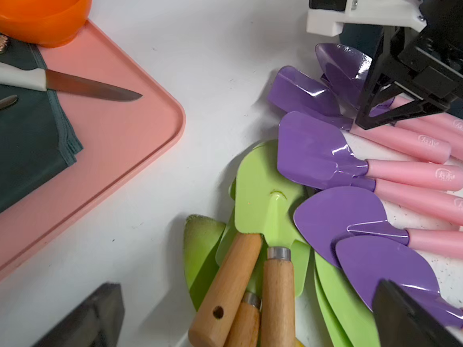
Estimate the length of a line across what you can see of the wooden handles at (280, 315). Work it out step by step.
Actual size: about 2.3 cm
Opposite edges: (261, 315), (295, 315)
Size in pixels = 295 - 261 = 34 px
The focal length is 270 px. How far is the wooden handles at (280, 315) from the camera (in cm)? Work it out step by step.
Distance = focal length * actual size / size in pixels = 270 * 2.3 / 34 = 18.3 cm
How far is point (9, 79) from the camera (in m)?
0.269
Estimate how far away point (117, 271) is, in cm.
20.9
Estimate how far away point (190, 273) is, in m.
0.199
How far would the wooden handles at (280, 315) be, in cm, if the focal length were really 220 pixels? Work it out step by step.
Distance = focal length * actual size / size in pixels = 220 * 2.3 / 34 = 14.9 cm
